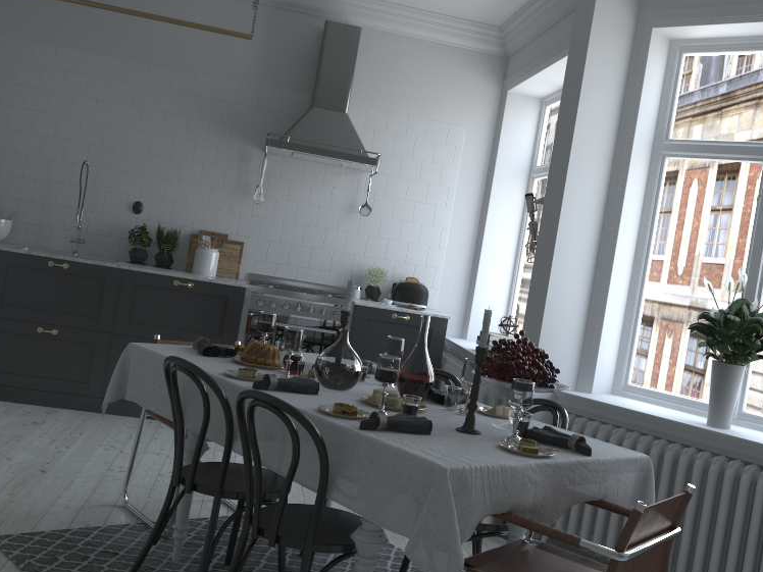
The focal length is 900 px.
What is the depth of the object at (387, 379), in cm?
315.6
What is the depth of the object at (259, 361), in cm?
393.1
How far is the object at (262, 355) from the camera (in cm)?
392.3
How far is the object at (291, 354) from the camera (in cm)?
359.3
